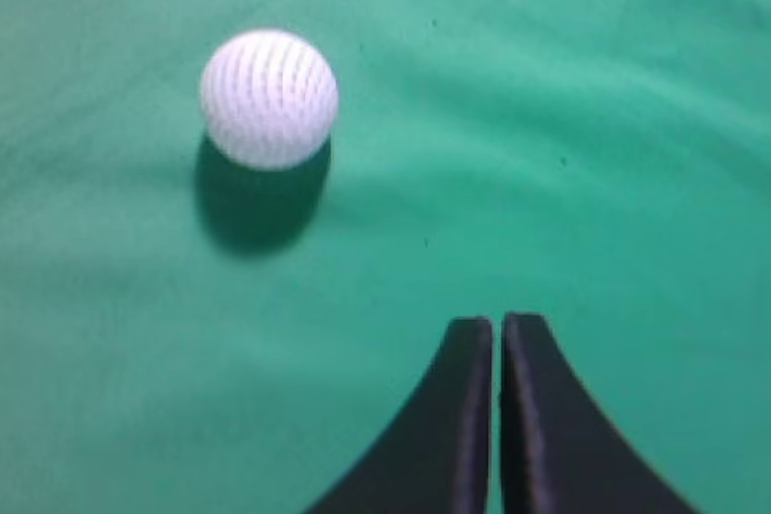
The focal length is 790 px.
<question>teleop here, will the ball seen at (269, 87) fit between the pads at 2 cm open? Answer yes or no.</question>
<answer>No.</answer>
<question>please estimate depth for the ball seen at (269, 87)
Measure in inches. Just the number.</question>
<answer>8.8</answer>
